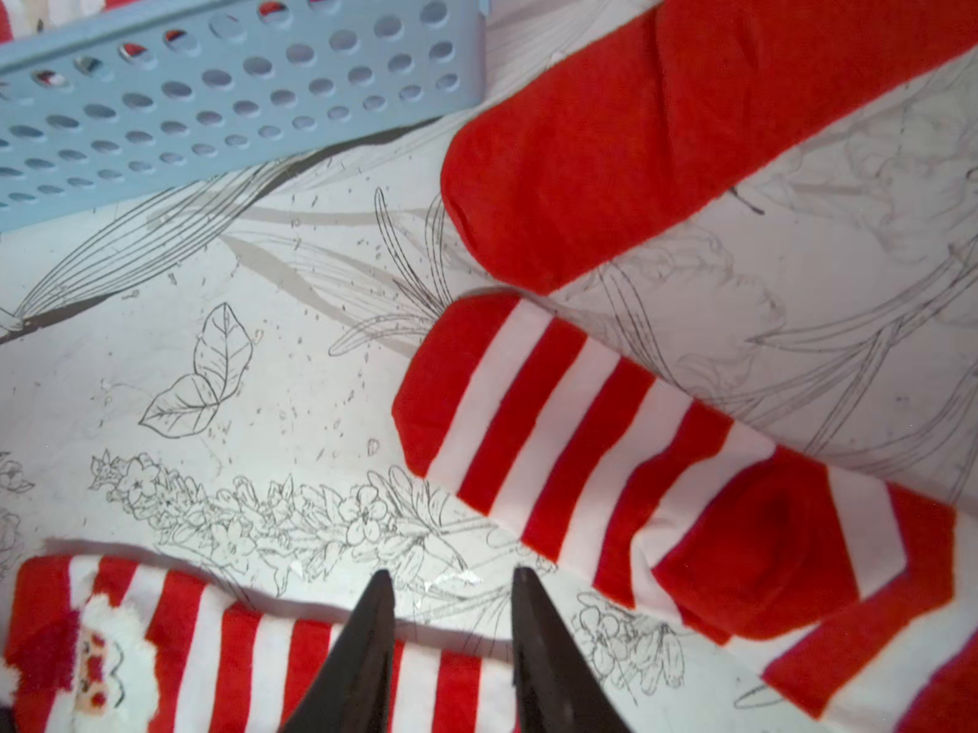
the blue basket seen at [165, 93] alignment move from the tool axis = left 0.10 meters / up 0.10 meters
TCP centering move for the Santa striped sock seen at [871, 597] = right 0.13 meters / down 0.03 meters
left or right from the fingertips to the red snowflake sock seen at [654, 118] = right
the red snowflake sock seen at [654, 118] offset from the fingertips along pointing direction = 0.12 meters
jaw tips to the blue basket seen at [165, 93] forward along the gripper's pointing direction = 0.10 meters
